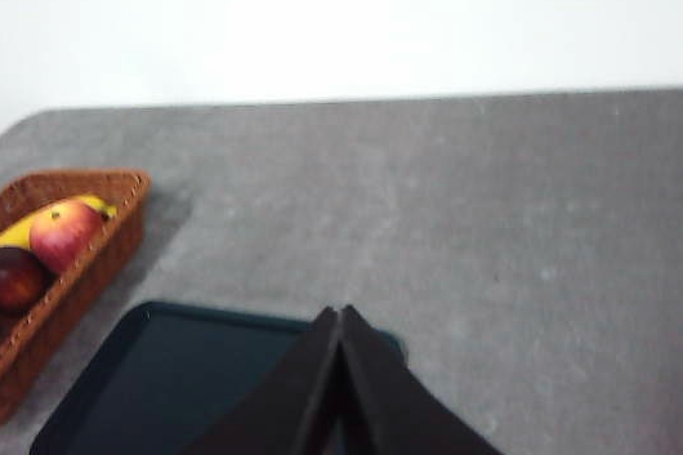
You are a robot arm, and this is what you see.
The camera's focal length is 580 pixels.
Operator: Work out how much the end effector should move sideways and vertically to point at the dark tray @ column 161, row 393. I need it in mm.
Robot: left by 139; down by 249
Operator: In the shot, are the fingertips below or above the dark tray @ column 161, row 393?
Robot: above
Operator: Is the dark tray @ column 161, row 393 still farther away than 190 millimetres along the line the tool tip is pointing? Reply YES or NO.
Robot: YES
